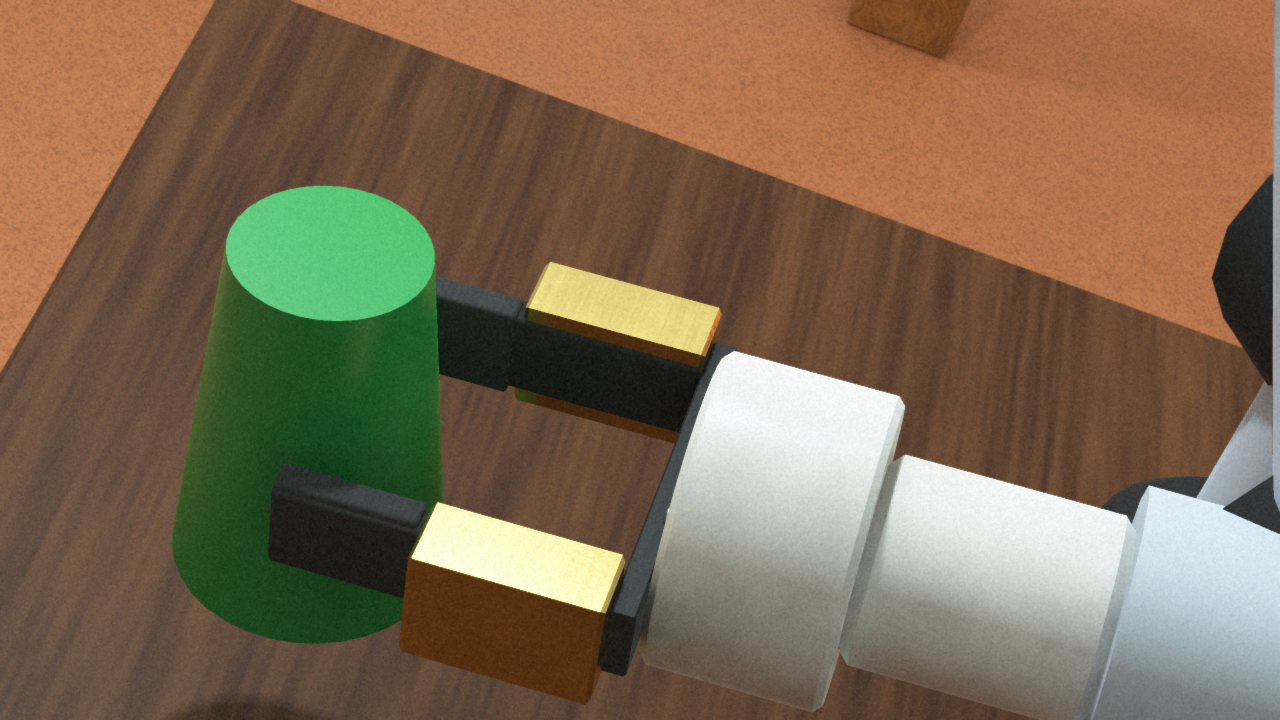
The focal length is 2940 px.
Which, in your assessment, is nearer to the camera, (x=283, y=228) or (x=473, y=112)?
(x=283, y=228)

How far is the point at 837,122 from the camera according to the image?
2.202m

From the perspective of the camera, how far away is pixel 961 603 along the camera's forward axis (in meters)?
0.640

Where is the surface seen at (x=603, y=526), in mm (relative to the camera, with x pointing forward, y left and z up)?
(848, 11, -48)

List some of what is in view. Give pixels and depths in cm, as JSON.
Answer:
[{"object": "cup", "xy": [309, 400], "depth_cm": 64.6}]

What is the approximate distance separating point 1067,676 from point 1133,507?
24.0 centimetres

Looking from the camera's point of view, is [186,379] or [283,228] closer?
[283,228]

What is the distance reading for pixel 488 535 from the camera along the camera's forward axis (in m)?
0.636

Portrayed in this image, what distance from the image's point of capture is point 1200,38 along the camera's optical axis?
2.472 metres

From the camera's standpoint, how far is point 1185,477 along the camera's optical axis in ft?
2.924

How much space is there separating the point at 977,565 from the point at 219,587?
0.177 meters

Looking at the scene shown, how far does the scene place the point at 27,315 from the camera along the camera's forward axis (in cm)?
176.7

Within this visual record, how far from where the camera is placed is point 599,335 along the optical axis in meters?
0.692

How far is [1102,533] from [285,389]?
18.2cm

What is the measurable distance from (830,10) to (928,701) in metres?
1.535

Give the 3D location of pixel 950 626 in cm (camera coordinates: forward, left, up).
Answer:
(64.1, -6.8, -5.8)

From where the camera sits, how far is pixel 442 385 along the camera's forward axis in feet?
2.864

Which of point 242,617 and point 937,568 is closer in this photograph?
point 937,568
